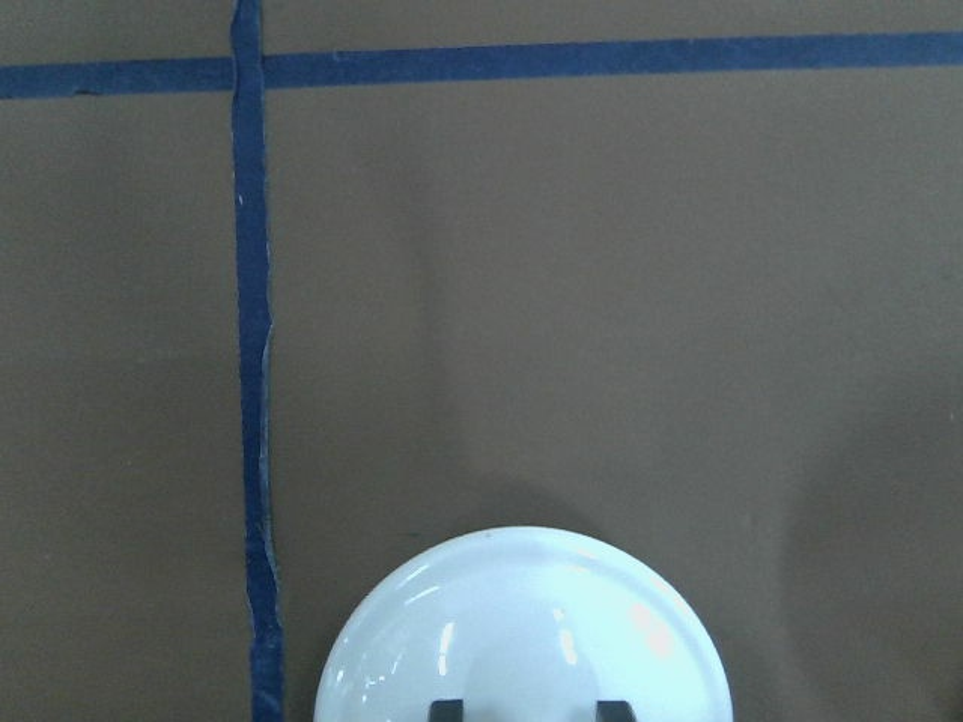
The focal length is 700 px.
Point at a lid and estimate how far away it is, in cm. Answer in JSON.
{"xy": [527, 630], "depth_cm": 17.9}
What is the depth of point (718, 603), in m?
0.20
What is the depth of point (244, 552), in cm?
19.7
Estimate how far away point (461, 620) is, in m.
0.18
